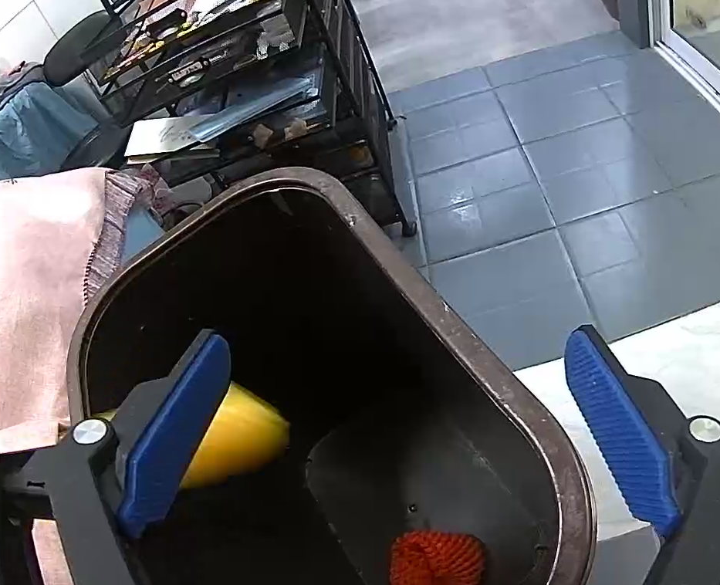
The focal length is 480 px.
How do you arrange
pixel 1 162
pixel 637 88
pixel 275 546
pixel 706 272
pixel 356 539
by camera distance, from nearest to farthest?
1. pixel 275 546
2. pixel 356 539
3. pixel 706 272
4. pixel 1 162
5. pixel 637 88

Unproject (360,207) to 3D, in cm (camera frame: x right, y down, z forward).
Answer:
(0.0, -4.5, 24.9)

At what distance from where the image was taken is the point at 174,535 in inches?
10.39

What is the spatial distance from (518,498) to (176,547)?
0.300 m

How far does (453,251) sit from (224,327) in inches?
29.83

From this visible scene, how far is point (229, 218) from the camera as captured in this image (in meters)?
0.304

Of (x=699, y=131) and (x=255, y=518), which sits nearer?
(x=255, y=518)

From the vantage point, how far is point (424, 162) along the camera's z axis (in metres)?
1.250

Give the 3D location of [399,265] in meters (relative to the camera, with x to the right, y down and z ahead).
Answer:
(0.018, -0.012, 0.217)

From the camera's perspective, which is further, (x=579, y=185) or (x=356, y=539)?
(x=579, y=185)

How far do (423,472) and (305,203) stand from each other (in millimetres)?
303

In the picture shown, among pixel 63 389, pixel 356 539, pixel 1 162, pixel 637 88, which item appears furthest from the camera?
pixel 637 88

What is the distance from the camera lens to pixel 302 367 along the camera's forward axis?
415 mm

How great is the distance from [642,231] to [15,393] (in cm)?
103.2

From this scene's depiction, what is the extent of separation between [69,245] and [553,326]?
79.2 centimetres

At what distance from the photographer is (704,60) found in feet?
3.046

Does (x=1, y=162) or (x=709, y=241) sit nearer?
(x=709, y=241)

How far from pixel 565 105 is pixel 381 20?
142.6 centimetres

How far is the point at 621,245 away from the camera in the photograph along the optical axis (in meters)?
0.868

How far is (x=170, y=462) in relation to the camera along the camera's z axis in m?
0.083

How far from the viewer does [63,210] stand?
1.231 ft

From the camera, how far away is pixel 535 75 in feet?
4.253

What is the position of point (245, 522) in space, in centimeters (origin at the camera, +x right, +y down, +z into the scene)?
(-9.7, 19.7, 36.1)
